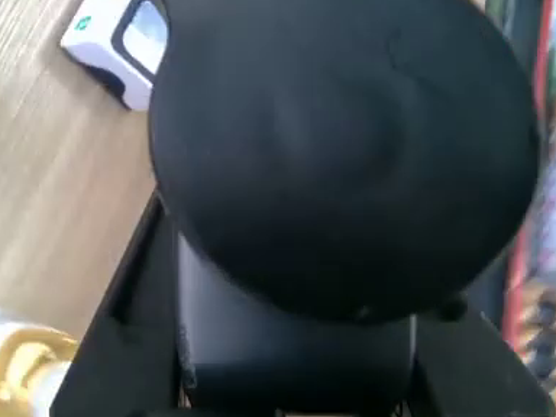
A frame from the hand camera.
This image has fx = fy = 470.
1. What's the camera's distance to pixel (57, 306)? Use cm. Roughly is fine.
45 centimeters
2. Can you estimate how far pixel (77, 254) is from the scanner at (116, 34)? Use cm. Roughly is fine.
22 centimeters
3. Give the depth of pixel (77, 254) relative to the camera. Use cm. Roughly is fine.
46 centimeters
